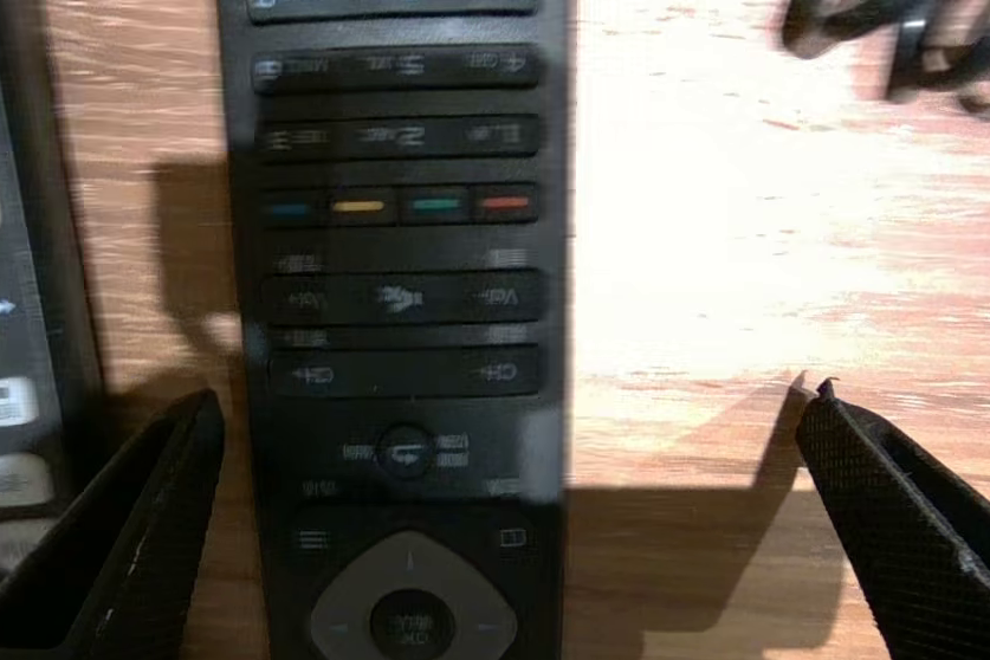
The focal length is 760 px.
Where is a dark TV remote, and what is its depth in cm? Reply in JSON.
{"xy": [395, 96], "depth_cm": 10.3}
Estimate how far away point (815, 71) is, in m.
0.113
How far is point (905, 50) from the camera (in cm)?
11.0
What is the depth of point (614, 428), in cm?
12.9
